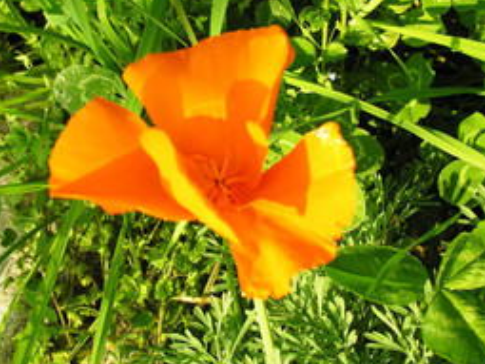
How far does the green leaf located at 379,273 lie from the point of view of this shot? -> 211 mm.
Give me the range from the camera to the orange poppy petal located at 295,214. -> 193 mm.
How far is the orange poppy petal located at 295,214 to the orange flower located at 213,157? -> 25 mm.
